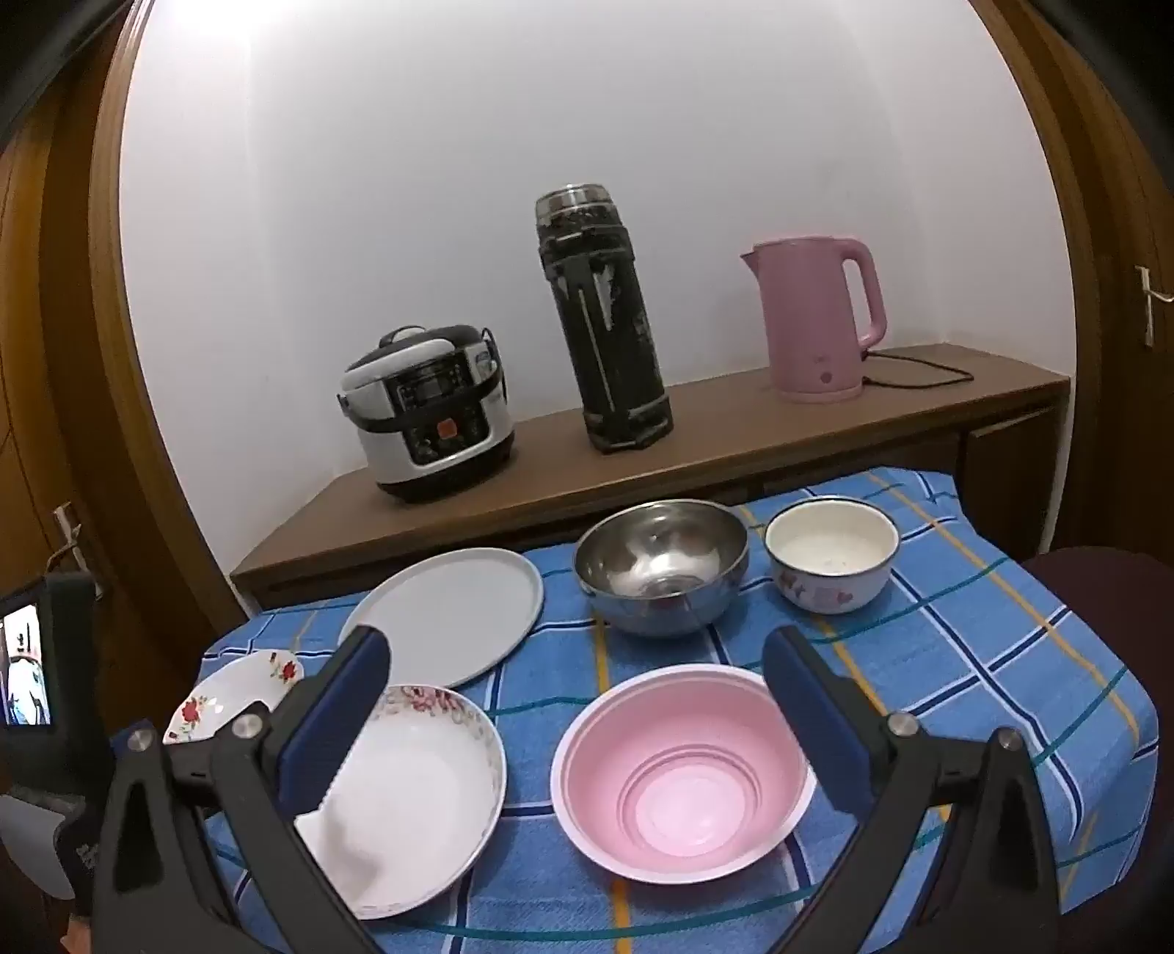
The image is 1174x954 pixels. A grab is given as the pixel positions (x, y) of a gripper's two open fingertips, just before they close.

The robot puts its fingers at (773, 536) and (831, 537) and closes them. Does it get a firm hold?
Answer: No

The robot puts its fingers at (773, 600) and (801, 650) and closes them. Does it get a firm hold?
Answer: No

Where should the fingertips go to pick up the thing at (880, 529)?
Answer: [[854, 563], [914, 556]]

